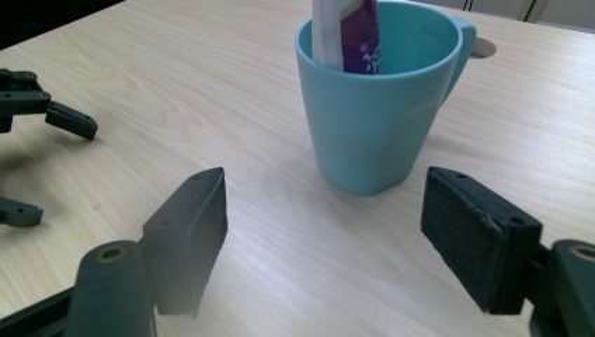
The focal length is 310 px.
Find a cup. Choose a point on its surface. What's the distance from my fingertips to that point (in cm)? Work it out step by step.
Where the fingertips would meet: pixel (321, 186), depth ~ 11.2 cm
Cup: pixel (371, 111), depth ~ 15.1 cm
Ahead = object depth - fingertip depth = 15.1 - 11.2 = 3.9 cm
Right of the fingertips ~ 2.8 cm
Down from the fingertips ~ -3.4 cm
Straight-line distance = sqrt(ahead**2 + right**2 + down**2) = sqrt(3.9**2 + 2.8**2 + (-3.4)**2) = 5.9 cm
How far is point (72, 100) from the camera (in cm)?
34.0
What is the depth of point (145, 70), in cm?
36.7
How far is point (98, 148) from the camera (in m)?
0.279
